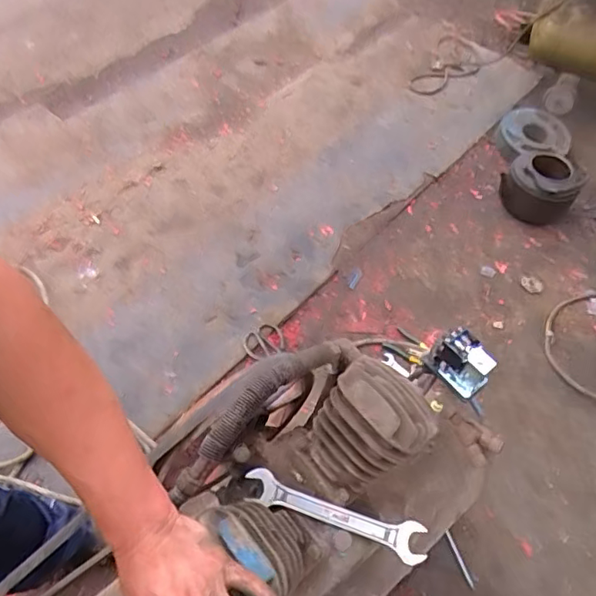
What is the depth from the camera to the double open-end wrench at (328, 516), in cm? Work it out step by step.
Edges: (246, 473), (409, 542)
Actual span parallel to the image plane ≈ 19.9 cm
Span in the image = √((409 - 246)² + (542 - 473)²) = 177 px
Focal length ≈ 540 px
Distance = focal length × actual span / span in the image = 540 × 19.9 / 177 = 60.7 cm
